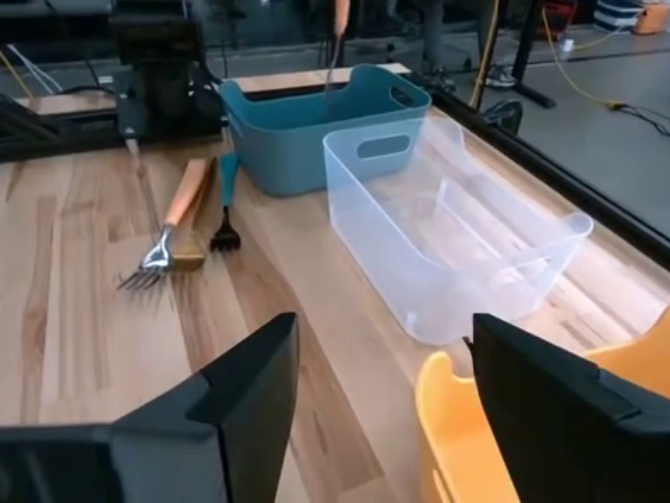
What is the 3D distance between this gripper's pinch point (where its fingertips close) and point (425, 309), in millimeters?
199

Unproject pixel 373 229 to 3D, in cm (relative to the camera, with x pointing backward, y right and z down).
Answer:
(-33.6, 2.9, -1.6)

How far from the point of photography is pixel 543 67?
3549mm

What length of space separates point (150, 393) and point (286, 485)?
0.348ft

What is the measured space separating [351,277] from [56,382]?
219mm

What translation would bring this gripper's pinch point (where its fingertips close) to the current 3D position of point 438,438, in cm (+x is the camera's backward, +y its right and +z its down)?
(-14.8, 4.6, 8.9)

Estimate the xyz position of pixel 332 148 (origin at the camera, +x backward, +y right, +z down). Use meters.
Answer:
(-0.405, -0.002, -0.092)

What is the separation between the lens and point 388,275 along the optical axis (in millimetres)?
333

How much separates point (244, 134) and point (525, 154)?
335mm

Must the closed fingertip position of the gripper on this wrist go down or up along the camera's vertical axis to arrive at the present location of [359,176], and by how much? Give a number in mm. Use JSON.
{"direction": "up", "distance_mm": 92}

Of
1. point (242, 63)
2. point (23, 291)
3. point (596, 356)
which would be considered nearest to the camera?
point (596, 356)

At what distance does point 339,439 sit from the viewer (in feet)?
0.88

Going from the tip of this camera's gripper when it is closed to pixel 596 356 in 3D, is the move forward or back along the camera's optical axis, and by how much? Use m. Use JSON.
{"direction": "forward", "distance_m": 0.148}

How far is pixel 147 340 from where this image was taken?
319 mm

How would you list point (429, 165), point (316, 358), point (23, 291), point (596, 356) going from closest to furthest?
point (596, 356)
point (316, 358)
point (23, 291)
point (429, 165)

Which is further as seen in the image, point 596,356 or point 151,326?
point 151,326

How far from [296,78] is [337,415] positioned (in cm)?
57.7

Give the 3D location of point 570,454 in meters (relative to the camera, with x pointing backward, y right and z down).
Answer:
(-0.066, 0.035, 0.030)

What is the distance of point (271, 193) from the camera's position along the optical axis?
460mm

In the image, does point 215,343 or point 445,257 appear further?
point 445,257

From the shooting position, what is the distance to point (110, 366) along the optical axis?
0.989 feet

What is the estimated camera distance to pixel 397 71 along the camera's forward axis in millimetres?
754

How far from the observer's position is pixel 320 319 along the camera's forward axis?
13.40 inches

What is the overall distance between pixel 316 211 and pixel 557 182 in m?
0.28

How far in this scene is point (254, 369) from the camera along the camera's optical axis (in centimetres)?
7.4

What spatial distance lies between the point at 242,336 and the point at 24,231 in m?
0.24

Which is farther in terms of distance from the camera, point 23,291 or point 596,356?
point 23,291
